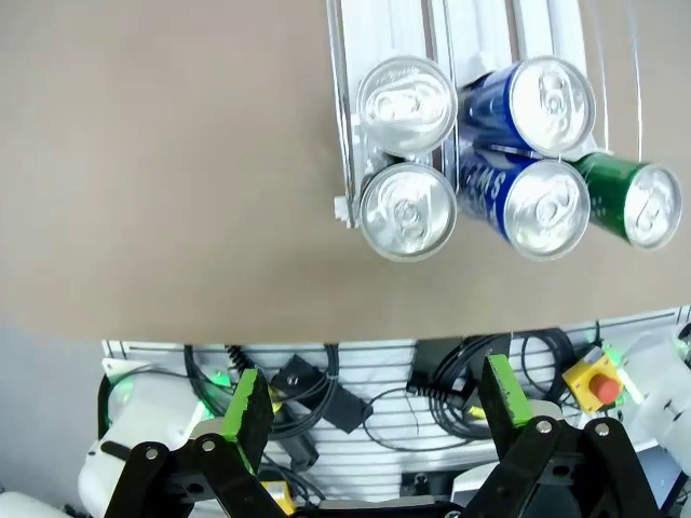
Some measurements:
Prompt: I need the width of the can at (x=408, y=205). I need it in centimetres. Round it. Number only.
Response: 5

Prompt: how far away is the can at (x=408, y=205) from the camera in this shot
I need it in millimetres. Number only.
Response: 204

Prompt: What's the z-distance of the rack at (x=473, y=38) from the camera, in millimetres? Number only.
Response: 271

